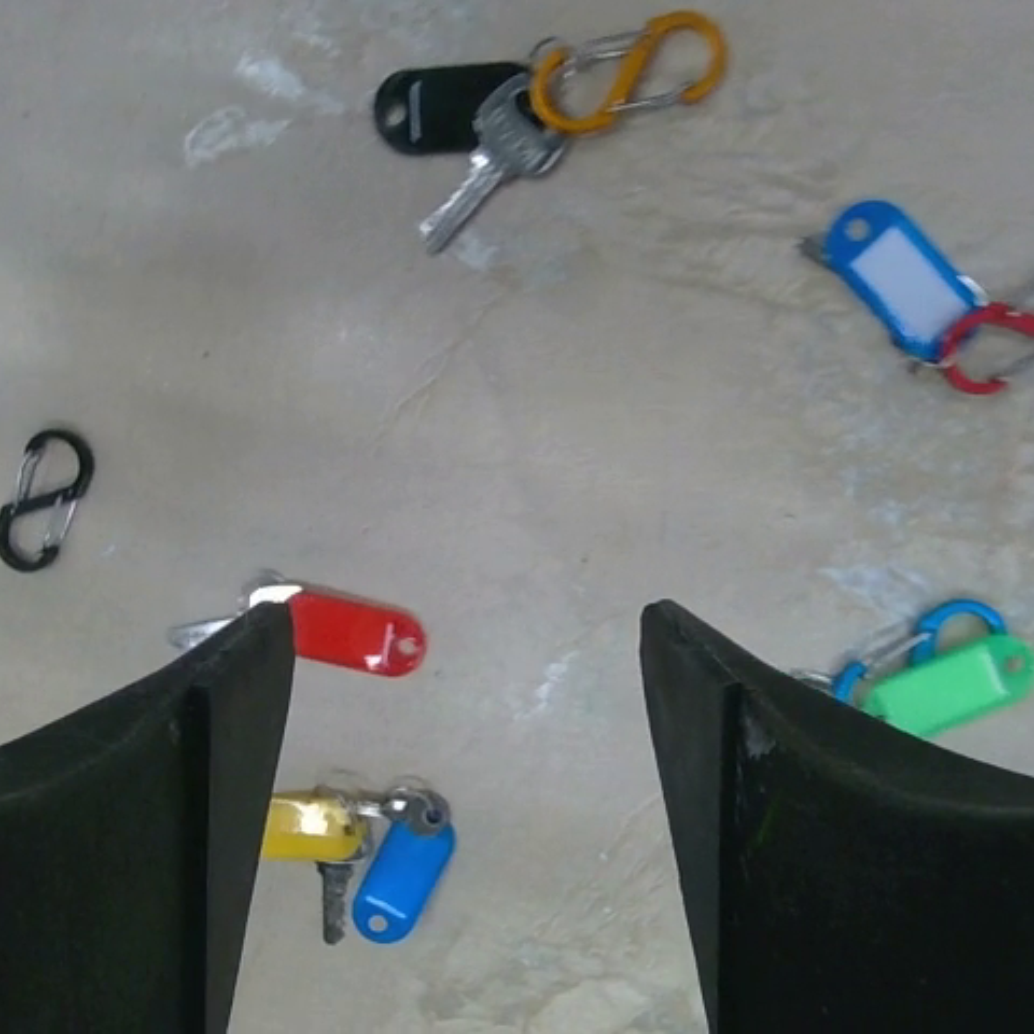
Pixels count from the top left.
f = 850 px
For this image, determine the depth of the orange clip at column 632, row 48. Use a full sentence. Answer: From where the picture was taken, the orange clip at column 632, row 48 is about 22 cm away.
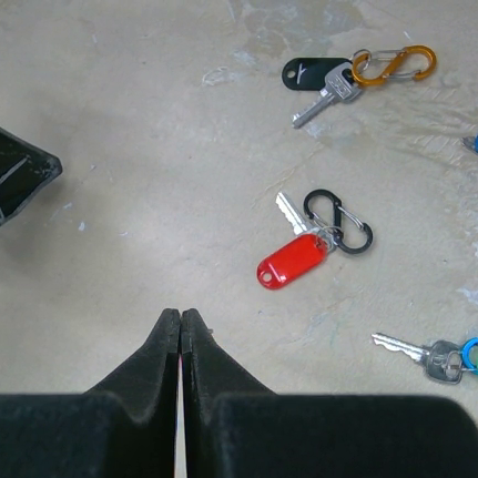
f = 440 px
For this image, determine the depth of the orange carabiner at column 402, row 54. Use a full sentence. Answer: From where the picture was taken, the orange carabiner at column 402, row 54 is about 28 cm away.
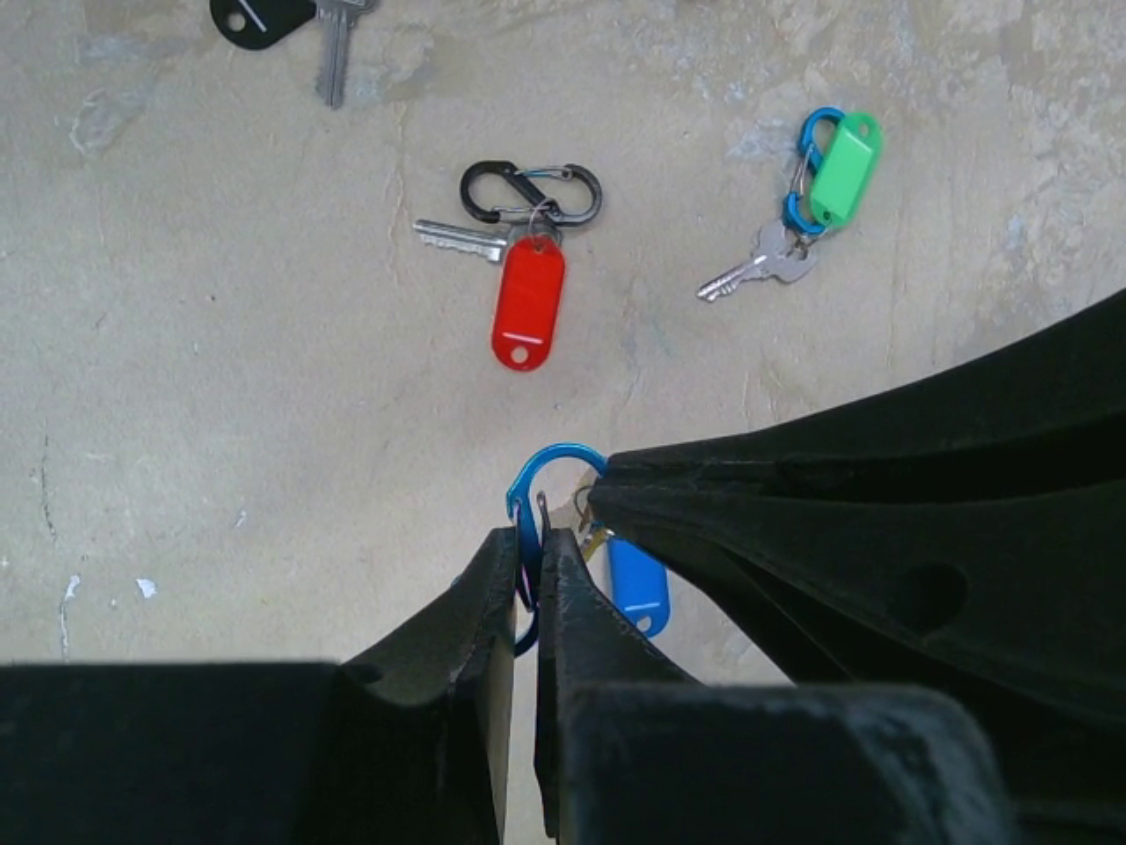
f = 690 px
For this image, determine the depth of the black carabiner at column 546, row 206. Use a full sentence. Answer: From where the picture was taken, the black carabiner at column 546, row 206 is about 24 cm away.
